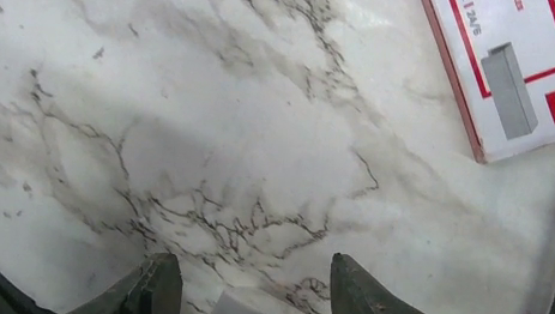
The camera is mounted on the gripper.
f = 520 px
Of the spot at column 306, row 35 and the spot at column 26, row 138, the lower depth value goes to the spot at column 306, row 35.
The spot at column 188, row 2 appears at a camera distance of 8 inches.
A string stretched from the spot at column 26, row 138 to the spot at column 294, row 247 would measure 5 inches.
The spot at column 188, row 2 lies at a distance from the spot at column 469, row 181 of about 5 inches.
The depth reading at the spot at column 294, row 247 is 8 inches.
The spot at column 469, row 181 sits 7 inches from the camera.
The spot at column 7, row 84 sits 9 inches from the camera.
